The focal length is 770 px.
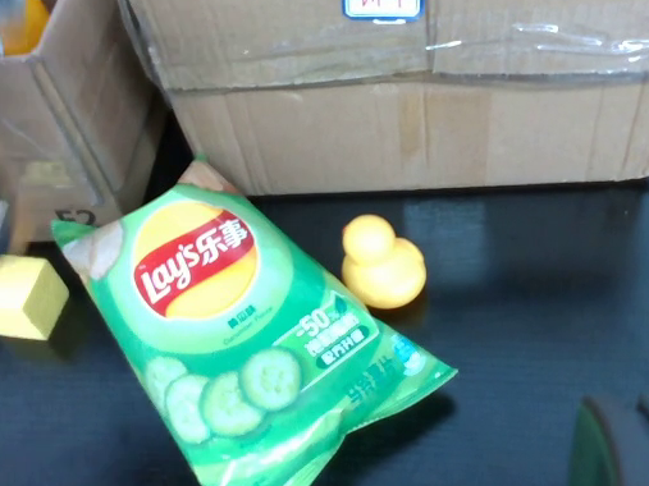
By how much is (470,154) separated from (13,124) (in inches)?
10.12

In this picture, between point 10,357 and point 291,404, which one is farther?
point 10,357

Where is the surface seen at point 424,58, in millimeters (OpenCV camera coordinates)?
(51, -94, 397)

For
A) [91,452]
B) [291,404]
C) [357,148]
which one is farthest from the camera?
[357,148]

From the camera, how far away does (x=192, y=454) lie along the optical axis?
363mm

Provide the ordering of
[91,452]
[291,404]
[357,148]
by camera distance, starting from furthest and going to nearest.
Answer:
[357,148] > [91,452] > [291,404]

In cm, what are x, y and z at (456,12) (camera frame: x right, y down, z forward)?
(6.3, -11.0, 37.3)

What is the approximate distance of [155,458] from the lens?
1.329ft

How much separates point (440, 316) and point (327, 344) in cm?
8.4

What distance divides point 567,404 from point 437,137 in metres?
0.16

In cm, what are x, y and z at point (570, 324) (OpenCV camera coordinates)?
(13.3, 4.4, 42.2)

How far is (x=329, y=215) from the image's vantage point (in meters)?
0.49

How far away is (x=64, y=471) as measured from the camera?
1.335ft

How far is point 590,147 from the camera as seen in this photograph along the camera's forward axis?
1.477ft

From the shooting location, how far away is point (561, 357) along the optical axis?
1.347 feet

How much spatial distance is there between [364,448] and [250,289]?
99 mm

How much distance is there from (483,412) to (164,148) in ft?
0.93

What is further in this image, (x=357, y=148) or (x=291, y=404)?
(x=357, y=148)

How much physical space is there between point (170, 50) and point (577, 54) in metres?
0.21

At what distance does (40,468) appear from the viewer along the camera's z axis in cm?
40.9

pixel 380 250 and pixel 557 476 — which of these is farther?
pixel 380 250

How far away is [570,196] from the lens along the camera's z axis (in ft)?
1.56

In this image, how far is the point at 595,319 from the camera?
42.2 cm
